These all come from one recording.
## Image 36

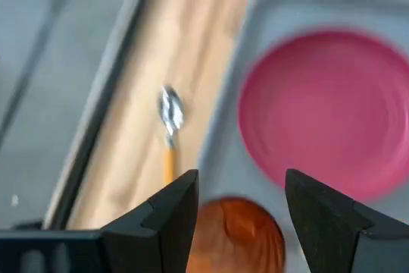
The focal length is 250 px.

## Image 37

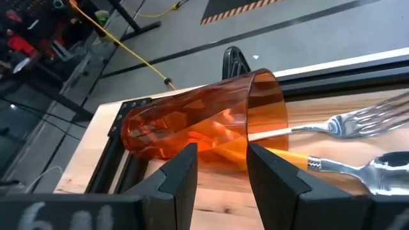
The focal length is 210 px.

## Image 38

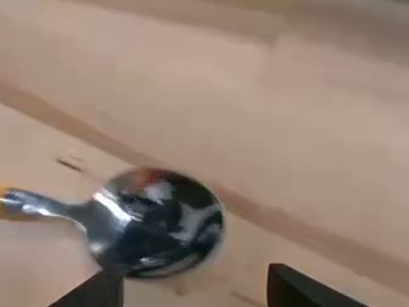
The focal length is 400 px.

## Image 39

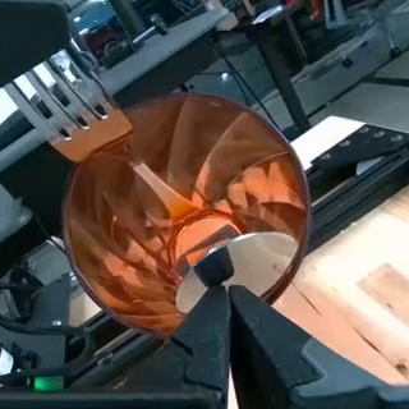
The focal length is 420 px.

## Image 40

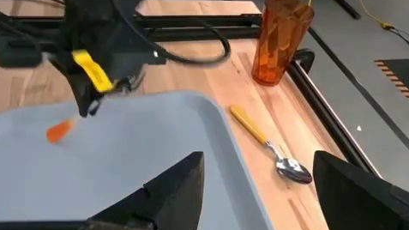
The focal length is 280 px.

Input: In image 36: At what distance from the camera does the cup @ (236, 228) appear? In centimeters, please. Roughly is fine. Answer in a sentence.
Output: The photo places the cup @ (236, 228) at a depth of 35 centimetres.
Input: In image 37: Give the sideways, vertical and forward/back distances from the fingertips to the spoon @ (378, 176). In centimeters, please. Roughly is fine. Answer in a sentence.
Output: My fingers reach the spoon @ (378, 176) once I move 11 centimetres to the right, 4 centimetres down and 3 centimetres forward.
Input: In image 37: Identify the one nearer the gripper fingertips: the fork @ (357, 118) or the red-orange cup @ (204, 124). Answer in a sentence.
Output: Weighing the fork @ (357, 118) against the red-orange cup @ (204, 124), the one closer to the hand is the red-orange cup.
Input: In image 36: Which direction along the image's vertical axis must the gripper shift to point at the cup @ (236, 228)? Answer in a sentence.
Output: For pointing at the cup @ (236, 228), the required shift in the wrist image is down.
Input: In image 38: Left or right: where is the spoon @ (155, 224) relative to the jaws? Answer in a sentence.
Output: The side of the gripper that the spoon @ (155, 224) is on is the left.
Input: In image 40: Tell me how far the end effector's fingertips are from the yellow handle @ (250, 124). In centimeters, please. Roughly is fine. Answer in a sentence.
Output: Distance from the claw tips to the yellow handle @ (250, 124) is estimated at 38 centimetres.
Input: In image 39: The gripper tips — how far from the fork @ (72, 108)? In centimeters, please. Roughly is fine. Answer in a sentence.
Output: Measured from the fingertips, the fork @ (72, 108) is 8 centimetres away.
